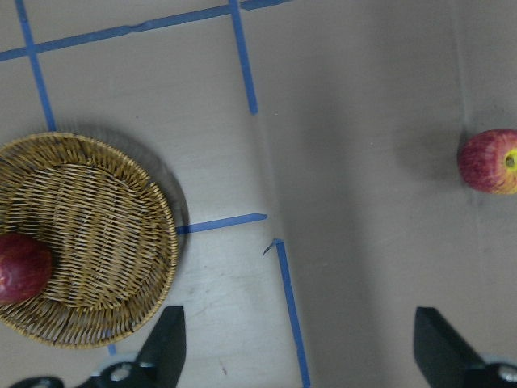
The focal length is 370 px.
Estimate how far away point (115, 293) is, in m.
0.47
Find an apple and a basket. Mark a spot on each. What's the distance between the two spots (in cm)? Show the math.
Apple: pixel (487, 159), depth ≈ 39.7 cm
Basket: pixel (74, 193), depth ≈ 45.2 cm
Offset across the image ≈ 46.8 cm
Depth offset = 45.2 − 39.7 = 5.5 cm
Distance = √(offset across the image² + depth offset²) = √(46.8² + 5.5²) = 47.1 cm
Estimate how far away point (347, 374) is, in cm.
48.5
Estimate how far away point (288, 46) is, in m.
0.44
